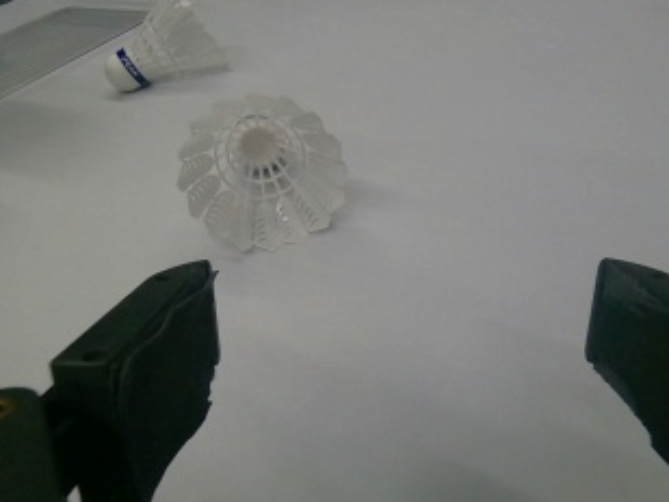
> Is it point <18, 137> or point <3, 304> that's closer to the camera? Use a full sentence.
In this photo, of point <18, 137> and point <3, 304>, the one closer to the camera is point <3, 304>.
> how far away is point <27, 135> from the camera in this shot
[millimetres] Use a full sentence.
From where the picture was taken, point <27, 135> is about 319 millimetres away.
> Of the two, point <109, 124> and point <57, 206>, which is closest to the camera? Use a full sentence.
The nearer to the camera, of point <109, 124> and point <57, 206>, is point <57, 206>.
